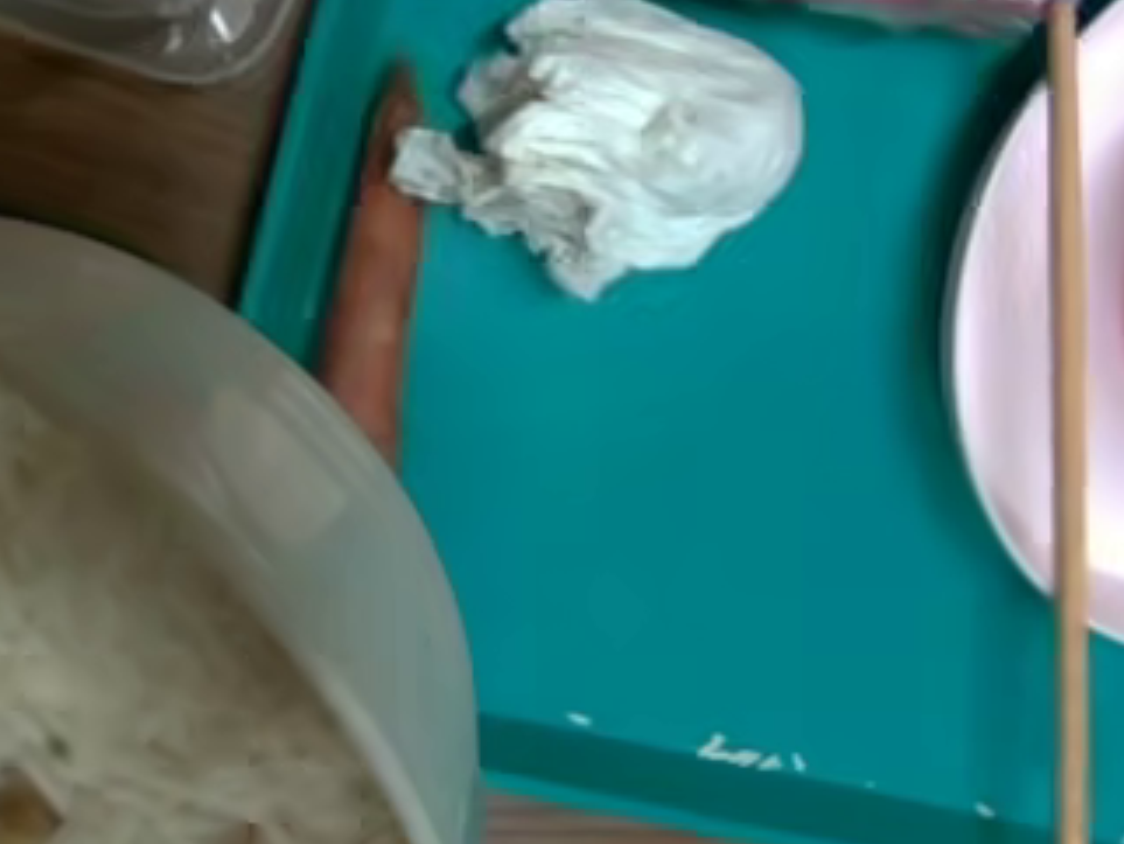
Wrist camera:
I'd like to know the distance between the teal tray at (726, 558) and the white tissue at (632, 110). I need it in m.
0.120 m
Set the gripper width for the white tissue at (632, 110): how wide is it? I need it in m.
0.067 m
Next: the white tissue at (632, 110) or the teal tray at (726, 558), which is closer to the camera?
the white tissue
